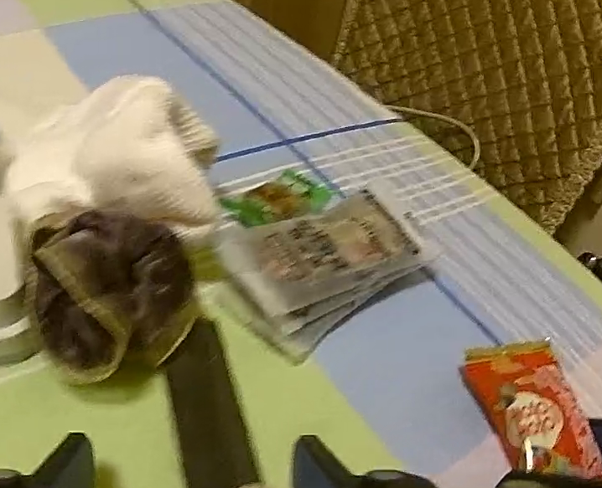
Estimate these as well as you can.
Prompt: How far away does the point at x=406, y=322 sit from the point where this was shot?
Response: Around 24.2 centimetres.

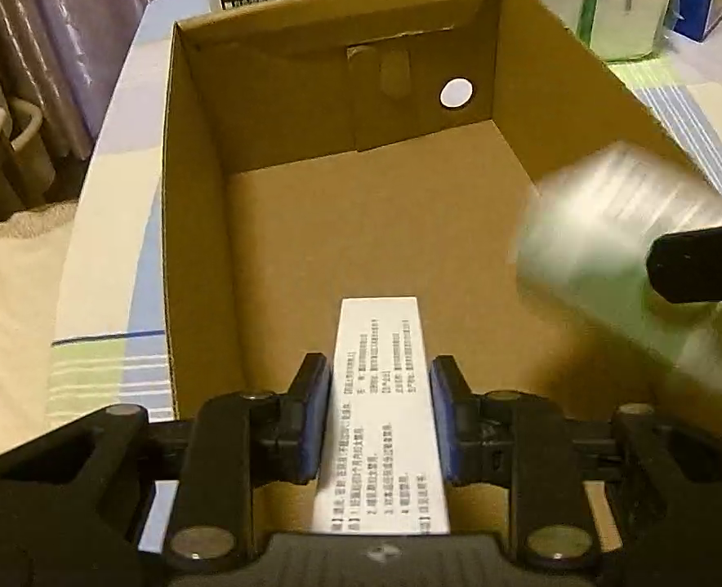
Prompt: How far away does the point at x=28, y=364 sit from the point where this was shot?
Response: Around 66.0 centimetres.

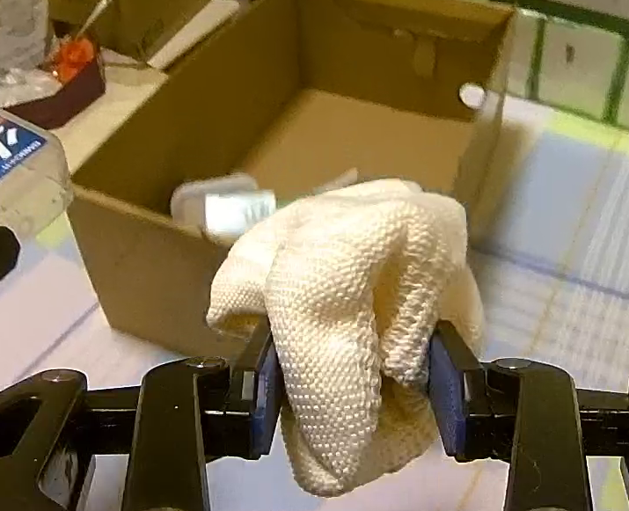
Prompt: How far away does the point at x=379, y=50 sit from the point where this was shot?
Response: Around 58.6 centimetres.

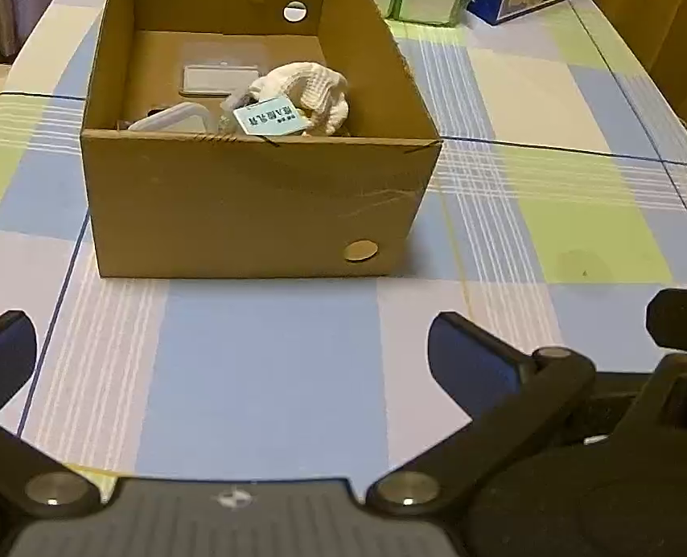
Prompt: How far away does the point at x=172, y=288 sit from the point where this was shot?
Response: Around 40.0 centimetres.

